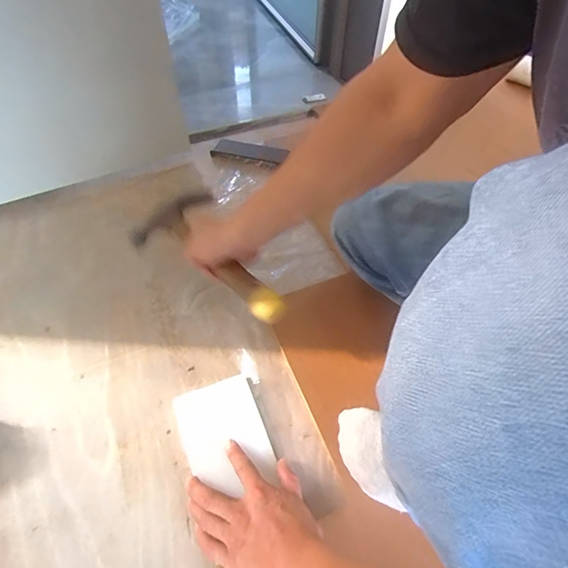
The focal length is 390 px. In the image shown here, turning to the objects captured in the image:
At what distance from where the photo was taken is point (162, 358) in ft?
1.916

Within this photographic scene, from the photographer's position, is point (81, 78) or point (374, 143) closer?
point (374, 143)

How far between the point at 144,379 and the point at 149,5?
61.5cm

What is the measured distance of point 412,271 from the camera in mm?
482

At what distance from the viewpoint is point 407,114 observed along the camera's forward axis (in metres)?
0.371

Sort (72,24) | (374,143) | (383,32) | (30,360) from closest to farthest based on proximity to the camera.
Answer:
(374,143), (72,24), (30,360), (383,32)

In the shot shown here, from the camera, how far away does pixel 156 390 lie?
1.824 ft

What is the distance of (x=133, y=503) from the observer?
470 mm

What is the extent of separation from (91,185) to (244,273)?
1.609 ft

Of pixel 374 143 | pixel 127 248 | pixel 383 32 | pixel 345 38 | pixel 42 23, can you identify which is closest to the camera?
pixel 374 143

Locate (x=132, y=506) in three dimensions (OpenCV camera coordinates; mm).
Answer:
(-183, 269, 467)

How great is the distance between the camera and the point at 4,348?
23.27 inches

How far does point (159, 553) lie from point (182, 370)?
224 mm

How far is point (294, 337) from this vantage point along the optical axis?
1.941 feet

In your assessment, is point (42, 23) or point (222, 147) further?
point (222, 147)

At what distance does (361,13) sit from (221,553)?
1.084 meters

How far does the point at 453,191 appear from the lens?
49.5 centimetres

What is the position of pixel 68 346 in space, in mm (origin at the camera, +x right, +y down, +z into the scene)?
(-334, 98, 598)

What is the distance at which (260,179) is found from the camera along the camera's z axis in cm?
86.6

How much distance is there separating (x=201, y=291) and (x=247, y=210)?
0.718ft

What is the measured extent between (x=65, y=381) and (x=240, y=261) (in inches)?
12.35

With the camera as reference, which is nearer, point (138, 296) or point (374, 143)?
point (374, 143)

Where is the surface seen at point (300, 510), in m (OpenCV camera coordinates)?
(0.017, 0.241, 0.410)
